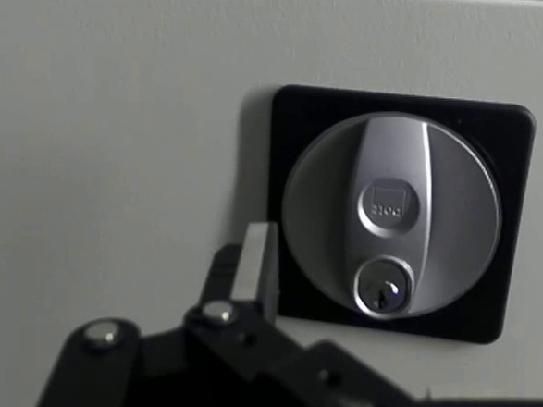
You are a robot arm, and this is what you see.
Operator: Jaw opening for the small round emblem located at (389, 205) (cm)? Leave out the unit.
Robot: 2
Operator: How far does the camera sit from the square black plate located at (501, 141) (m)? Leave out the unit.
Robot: 0.22
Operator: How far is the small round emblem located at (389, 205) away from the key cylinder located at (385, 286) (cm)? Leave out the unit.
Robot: 3
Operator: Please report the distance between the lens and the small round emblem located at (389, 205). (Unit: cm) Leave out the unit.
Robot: 22
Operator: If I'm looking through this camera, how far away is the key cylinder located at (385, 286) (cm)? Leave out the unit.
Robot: 22
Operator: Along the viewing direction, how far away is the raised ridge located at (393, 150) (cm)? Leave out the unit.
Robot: 22
